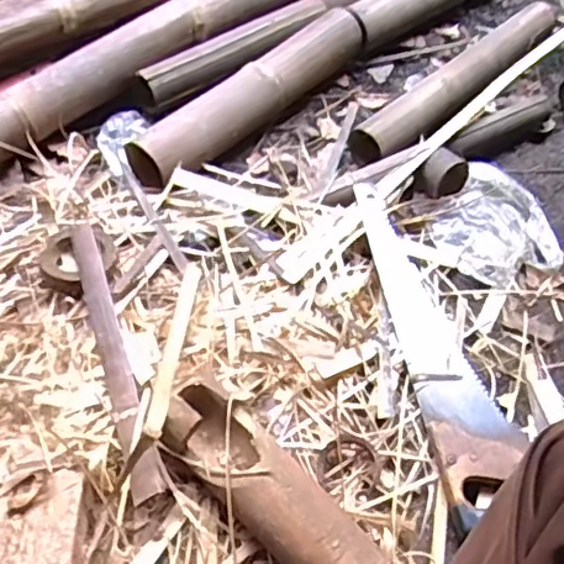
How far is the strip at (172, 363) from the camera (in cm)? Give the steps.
Edges: (192, 263), (150, 438)
Physical size ≈ 20.4 cm
Apparent size = √((192 - 150)² + (438 - 263)²) = 180 px
Focal length ≈ 700 px
Depth = focal length × physical size / apparent size = 700 × 20.4 / 180 = 79.3 cm
